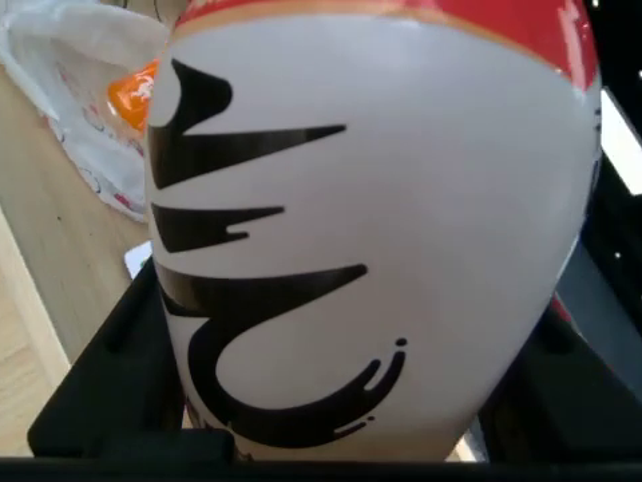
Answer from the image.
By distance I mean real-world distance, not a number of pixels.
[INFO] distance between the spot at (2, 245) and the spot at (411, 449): 30.2 cm
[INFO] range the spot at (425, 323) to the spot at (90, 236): 36.2 cm
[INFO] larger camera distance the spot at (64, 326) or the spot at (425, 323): The spot at (64, 326)
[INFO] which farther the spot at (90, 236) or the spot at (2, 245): The spot at (90, 236)
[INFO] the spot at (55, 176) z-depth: 35.6 cm
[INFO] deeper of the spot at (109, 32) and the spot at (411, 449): The spot at (109, 32)
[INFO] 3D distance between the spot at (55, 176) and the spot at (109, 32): 23.1 cm
